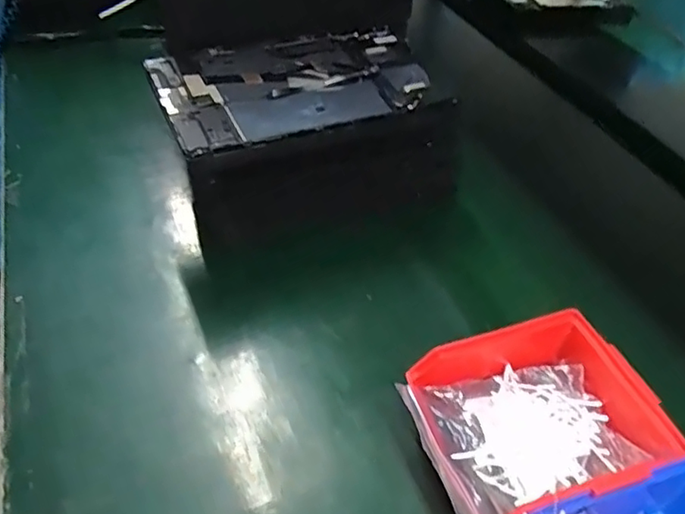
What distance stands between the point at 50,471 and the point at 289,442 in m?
0.157

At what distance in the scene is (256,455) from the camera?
15.64 inches

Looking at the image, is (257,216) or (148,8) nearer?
(257,216)

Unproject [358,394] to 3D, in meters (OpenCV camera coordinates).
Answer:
(0.012, 0.103, 0.439)

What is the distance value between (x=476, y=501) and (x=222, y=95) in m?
0.360

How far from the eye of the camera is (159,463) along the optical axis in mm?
391

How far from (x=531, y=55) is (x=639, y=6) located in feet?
1.223

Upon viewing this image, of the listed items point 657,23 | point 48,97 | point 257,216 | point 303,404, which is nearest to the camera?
point 303,404

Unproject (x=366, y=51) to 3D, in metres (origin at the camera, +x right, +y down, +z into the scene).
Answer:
(0.022, -0.190, 0.541)

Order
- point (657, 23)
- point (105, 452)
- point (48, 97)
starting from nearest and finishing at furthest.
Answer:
point (105, 452) → point (48, 97) → point (657, 23)

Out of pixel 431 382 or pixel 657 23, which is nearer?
pixel 431 382

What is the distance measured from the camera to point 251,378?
443 mm

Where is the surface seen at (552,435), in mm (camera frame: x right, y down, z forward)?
(138, 117, 385)

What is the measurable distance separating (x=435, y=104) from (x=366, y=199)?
0.109 metres

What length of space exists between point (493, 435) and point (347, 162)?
0.811 ft

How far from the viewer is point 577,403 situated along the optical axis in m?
0.407

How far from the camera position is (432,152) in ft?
1.772

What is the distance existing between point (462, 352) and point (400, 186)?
0.676 ft

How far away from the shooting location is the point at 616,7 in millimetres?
1009

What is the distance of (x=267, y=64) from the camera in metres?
0.518

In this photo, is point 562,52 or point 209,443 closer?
point 209,443

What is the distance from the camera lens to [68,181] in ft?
1.977

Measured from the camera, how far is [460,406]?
0.390m
